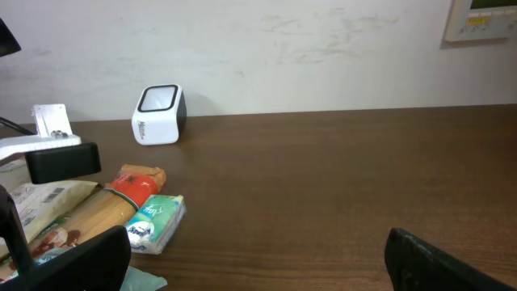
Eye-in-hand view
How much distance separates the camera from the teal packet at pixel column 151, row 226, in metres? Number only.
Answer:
0.299
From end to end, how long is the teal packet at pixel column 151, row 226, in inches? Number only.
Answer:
3.0
